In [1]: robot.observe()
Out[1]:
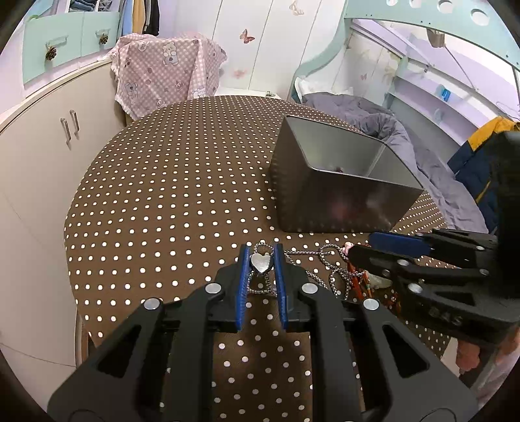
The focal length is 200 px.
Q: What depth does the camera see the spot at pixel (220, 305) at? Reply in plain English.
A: Close to 0.070 m.
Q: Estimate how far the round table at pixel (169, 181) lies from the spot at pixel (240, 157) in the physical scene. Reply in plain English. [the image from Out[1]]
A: I'd say 0.092 m.
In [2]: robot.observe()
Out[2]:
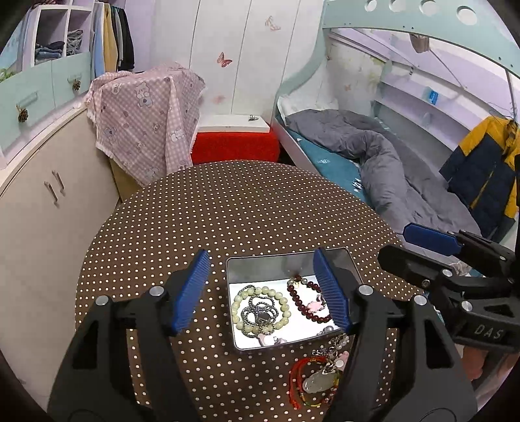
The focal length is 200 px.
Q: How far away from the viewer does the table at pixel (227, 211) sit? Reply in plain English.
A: Roughly 0.332 m from the viewpoint.
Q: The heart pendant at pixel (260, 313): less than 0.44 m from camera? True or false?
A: true
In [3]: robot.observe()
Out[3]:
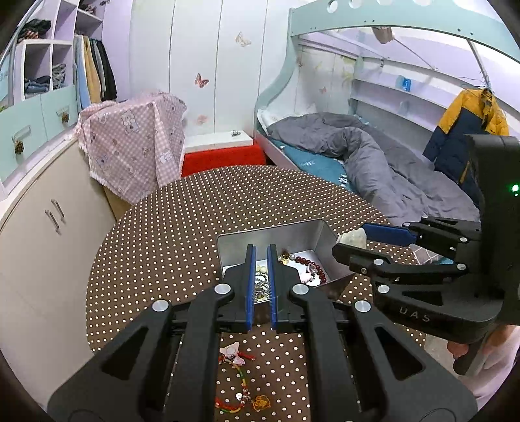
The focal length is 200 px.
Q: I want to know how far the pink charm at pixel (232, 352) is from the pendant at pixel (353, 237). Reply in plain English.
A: 0.175 m or so.
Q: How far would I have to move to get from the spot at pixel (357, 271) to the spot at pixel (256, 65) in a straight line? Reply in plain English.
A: Roughly 1.826 m.
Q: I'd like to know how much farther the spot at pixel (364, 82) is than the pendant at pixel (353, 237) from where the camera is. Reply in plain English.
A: My estimate is 1.511 m.
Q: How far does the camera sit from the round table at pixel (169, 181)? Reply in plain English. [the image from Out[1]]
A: That's 0.182 m.
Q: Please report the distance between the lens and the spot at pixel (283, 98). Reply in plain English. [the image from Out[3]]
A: 1.729 m or so.
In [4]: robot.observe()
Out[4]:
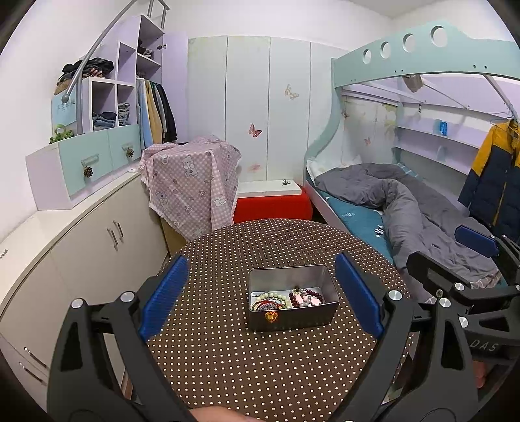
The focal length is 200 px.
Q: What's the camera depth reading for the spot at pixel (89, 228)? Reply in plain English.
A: Depth: 0.575 m.
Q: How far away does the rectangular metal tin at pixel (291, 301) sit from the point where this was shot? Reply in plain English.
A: Depth: 0.345 m.
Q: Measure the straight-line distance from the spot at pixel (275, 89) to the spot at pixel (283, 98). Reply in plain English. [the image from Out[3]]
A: 0.133 m or so.
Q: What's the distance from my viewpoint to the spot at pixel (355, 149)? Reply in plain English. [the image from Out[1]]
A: 0.224 m, roughly.
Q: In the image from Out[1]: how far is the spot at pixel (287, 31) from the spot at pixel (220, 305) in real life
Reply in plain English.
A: approx 1.876 m
